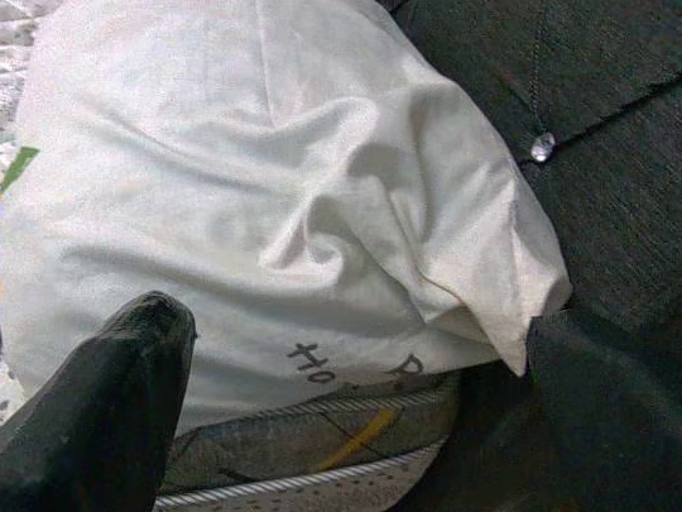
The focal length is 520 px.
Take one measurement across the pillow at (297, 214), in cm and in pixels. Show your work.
Actual size ≈ 32.6 cm
Opposite edges: (0, 214), (546, 214)
Apparent size = 546 - 0 = 546 px
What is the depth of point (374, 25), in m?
0.398
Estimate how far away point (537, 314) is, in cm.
26.7
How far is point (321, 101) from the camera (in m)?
0.296
